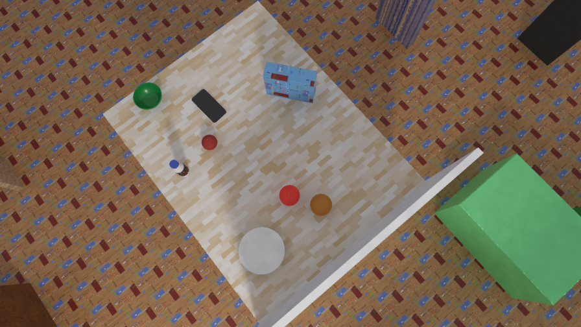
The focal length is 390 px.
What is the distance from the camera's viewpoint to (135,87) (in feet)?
8.007

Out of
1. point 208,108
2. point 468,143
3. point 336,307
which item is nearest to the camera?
point 208,108

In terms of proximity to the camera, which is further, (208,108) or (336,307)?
(336,307)

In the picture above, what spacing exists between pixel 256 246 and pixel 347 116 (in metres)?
0.609

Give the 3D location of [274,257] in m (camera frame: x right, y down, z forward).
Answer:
(-0.057, 0.341, 1.427)

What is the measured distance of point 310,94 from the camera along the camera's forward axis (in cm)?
148.8

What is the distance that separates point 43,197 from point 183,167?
1.368 metres

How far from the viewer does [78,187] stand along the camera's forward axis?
2.303m

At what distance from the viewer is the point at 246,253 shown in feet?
4.698

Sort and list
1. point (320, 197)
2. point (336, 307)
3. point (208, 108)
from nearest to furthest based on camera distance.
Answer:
point (320, 197), point (208, 108), point (336, 307)

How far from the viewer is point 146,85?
1575 millimetres

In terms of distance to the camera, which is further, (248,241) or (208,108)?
(208,108)

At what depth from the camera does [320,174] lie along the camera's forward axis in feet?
4.926

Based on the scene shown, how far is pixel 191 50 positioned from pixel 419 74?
4.669ft

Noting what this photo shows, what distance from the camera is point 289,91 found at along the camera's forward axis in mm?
1509

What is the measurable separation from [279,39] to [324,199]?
70.5 centimetres

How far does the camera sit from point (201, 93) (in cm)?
158.4

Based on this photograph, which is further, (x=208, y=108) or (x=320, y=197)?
(x=208, y=108)

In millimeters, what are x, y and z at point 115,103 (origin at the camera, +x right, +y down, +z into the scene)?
(-1076, -368, 2420)

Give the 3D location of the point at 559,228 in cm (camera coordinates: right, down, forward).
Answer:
(123.9, 29.7, 181.4)

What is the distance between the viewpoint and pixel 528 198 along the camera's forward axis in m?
1.849

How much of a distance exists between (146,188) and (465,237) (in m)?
1.781

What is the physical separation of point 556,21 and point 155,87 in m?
2.121
